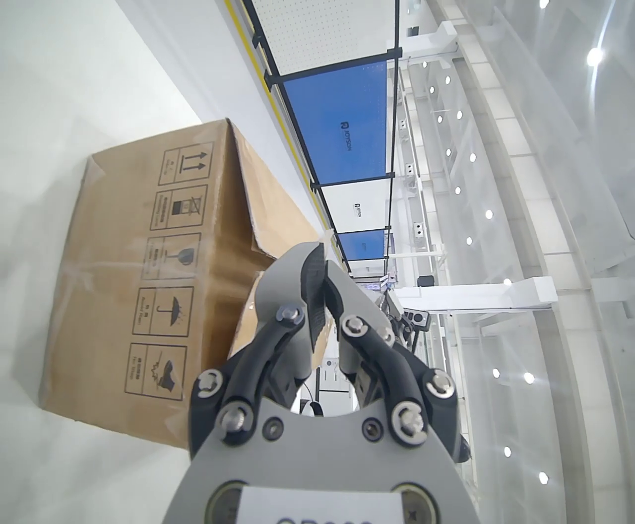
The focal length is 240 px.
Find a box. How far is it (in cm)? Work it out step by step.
Location: (177, 223)
Edges: (137, 436), (225, 120)
Span in the image = sqrt((225 - 137)**2 + (436 - 120)**2) = 328 px
True span ~ 23.6 cm
Depth = focal length * true span / span in the image = 240 * 23.6 / 328 = 17.3 cm
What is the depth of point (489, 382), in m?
5.172
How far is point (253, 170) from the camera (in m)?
0.207
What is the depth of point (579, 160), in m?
3.509
